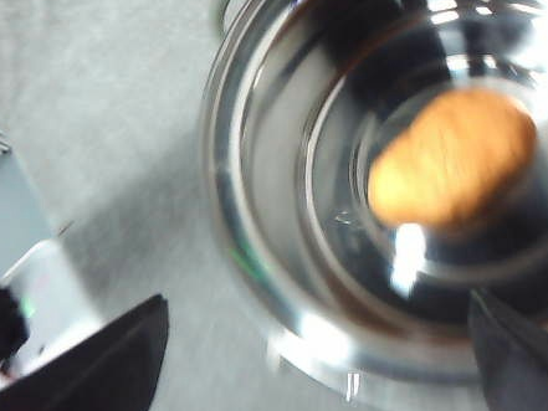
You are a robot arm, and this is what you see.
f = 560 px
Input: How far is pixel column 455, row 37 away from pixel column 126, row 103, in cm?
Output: I get 29.7 cm.
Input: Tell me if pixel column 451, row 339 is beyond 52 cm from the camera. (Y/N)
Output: N
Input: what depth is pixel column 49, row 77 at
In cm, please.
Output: 55.3 cm from the camera.
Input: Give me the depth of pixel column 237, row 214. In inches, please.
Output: The camera is 11.1 in from pixel column 237, row 214.
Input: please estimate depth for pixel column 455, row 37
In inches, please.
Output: Its depth is about 12.8 in.
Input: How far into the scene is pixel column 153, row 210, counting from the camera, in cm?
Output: Roughly 46.3 cm.
